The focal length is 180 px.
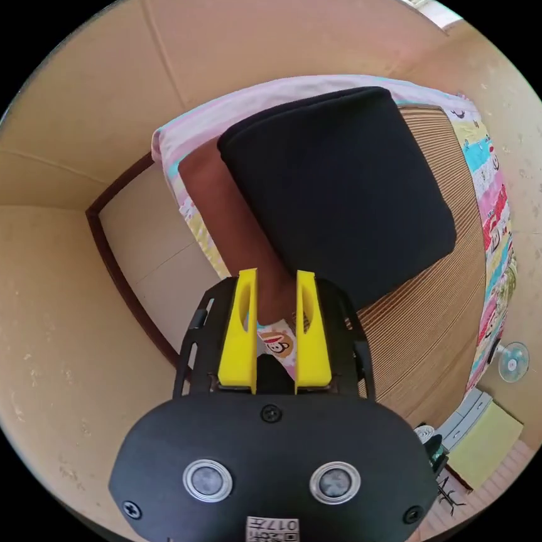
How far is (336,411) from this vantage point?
1.71 inches

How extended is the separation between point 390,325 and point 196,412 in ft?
1.043

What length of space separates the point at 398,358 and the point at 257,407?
36.7 cm

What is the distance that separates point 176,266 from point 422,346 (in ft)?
3.421

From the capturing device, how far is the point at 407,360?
0.275 meters

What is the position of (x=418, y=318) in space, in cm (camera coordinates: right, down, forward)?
(28.9, 9.1, 26.5)

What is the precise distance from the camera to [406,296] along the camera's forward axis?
0.254 m

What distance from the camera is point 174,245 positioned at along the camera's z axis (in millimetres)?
859

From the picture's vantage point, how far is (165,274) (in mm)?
866

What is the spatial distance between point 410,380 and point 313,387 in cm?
42.9

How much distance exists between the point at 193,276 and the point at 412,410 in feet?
3.470

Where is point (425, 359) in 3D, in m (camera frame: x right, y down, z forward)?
(0.351, 0.201, 0.275)

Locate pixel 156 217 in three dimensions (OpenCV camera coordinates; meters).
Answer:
(-0.627, -0.293, 0.832)

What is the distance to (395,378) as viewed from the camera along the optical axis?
0.277m

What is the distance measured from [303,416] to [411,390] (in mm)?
478

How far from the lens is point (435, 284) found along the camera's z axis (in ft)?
0.858

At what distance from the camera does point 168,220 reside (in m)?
0.841

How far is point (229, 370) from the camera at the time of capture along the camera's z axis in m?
0.065
